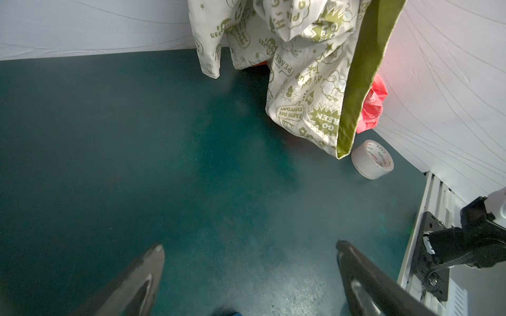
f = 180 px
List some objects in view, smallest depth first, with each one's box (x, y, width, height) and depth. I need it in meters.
1. white tape roll: [351, 140, 43, 40], 0.452 m
2. red plastic bag: [356, 74, 32, 60], 0.525 m

